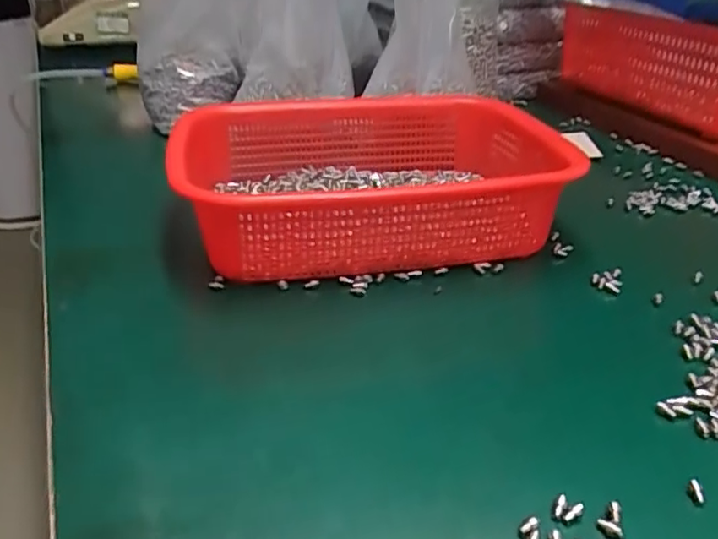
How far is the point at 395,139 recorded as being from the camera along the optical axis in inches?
22.16

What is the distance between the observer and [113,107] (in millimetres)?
996

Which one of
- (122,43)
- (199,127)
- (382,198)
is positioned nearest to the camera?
(382,198)

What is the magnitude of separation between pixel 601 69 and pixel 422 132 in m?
0.282

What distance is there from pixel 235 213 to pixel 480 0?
448mm

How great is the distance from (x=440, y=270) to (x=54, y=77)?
0.838 metres

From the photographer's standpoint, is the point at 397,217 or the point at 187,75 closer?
the point at 397,217

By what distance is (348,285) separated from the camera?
1.365ft

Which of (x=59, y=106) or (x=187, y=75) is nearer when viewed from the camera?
(x=187, y=75)

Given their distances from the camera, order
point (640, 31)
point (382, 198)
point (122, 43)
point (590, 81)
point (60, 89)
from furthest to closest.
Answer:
point (122, 43)
point (60, 89)
point (590, 81)
point (640, 31)
point (382, 198)

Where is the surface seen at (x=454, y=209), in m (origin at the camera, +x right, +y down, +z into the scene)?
(0.062, -0.039, 0.398)

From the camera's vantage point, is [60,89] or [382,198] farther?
[60,89]

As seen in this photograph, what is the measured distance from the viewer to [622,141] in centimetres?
67.4

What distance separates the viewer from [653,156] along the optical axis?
25.18 inches

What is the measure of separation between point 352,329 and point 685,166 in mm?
406

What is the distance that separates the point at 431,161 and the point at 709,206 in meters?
0.246

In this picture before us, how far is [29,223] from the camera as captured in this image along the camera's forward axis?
229.5 centimetres

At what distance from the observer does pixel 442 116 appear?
0.557 meters

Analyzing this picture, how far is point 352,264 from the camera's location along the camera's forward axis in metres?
0.412

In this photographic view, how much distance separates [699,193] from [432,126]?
0.811 ft

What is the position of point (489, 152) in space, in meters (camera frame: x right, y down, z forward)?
(0.120, -0.108, 0.565)

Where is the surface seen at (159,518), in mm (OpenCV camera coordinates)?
(-84, 104, 257)

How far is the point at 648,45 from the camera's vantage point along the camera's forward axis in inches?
25.17
